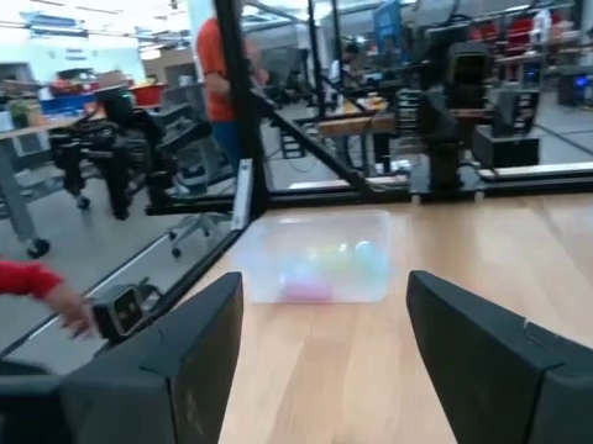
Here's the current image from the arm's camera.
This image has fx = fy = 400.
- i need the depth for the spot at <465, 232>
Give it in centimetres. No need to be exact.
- About 58 centimetres from the camera.
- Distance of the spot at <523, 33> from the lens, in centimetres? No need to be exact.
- 500 centimetres or so.
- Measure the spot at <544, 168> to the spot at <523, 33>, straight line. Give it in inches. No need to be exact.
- Around 211 inches, point to point.
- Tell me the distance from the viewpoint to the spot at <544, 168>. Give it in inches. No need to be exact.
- Roughly 30 inches.
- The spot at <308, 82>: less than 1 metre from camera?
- no
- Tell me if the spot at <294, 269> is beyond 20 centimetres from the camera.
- yes
